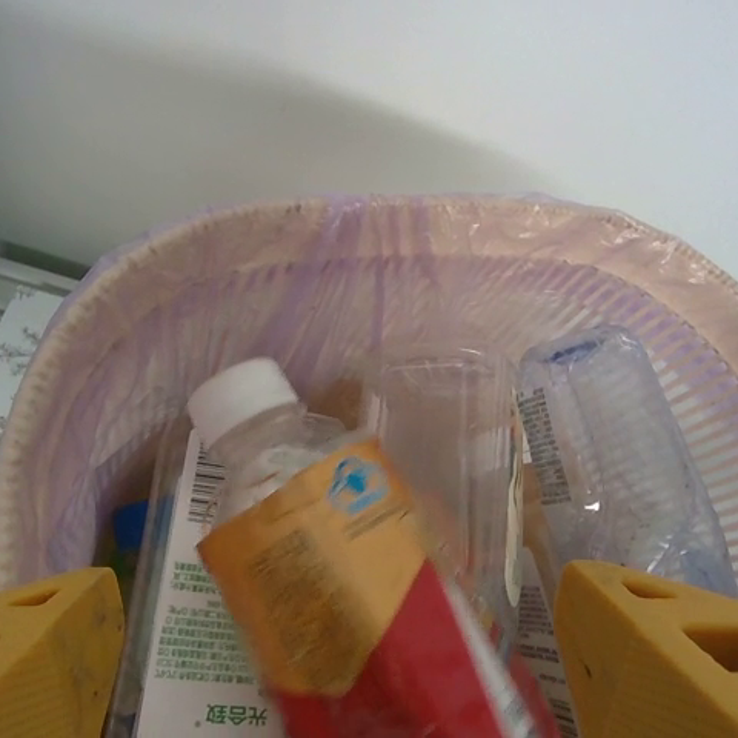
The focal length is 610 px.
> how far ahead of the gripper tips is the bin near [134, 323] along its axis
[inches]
Measured along the approach axis, the fingertips are short of the bin near [134, 323] by 2.6 in.
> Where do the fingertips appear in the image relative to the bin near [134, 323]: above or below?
In the image, the fingertips are below the bin near [134, 323].
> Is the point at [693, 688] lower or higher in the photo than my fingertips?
In the photo, the point at [693, 688] appears lower than the fingertips.
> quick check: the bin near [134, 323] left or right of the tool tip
Measured against the claw, the bin near [134, 323] lies left.
